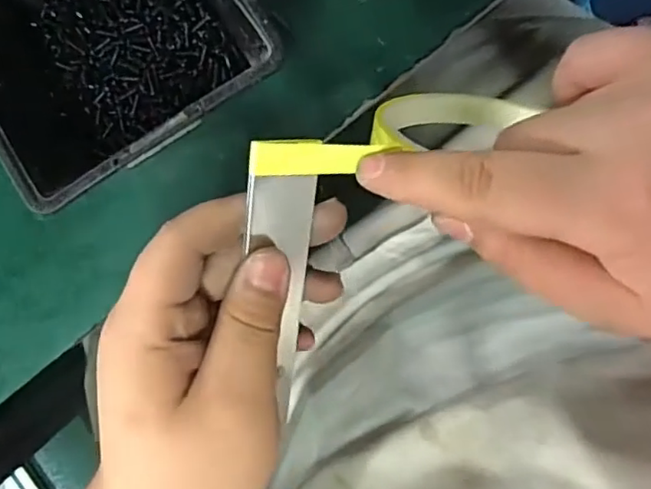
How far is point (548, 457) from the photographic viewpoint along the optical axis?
0.242 metres

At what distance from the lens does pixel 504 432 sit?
25.7 centimetres

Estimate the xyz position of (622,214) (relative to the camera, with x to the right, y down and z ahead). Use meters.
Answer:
(0.074, -0.009, 0.169)

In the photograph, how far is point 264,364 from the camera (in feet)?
0.698

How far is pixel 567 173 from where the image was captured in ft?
0.578

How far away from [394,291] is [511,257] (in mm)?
184

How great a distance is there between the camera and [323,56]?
0.927ft

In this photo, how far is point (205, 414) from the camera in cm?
20.1

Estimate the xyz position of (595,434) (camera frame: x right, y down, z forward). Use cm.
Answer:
(9.3, 6.5, 24.1)

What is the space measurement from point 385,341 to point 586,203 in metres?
0.168

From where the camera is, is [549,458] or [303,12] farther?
[303,12]

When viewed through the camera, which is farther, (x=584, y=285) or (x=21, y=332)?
(x=21, y=332)

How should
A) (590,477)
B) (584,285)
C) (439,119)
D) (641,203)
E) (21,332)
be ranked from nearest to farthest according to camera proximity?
(641,203) → (584,285) → (590,477) → (439,119) → (21,332)

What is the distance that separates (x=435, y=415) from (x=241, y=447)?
0.098 m

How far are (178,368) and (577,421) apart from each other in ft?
0.481

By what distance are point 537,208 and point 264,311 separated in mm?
92

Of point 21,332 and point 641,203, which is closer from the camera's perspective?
point 641,203

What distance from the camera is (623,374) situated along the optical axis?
264 mm

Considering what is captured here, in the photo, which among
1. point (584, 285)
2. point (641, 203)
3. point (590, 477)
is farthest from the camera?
point (590, 477)

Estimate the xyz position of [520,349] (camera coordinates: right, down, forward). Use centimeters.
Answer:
(8.2, 4.4, 28.7)

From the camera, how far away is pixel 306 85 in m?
0.281

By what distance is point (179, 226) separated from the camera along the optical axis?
0.201 metres

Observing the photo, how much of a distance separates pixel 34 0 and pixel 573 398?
28.7 cm
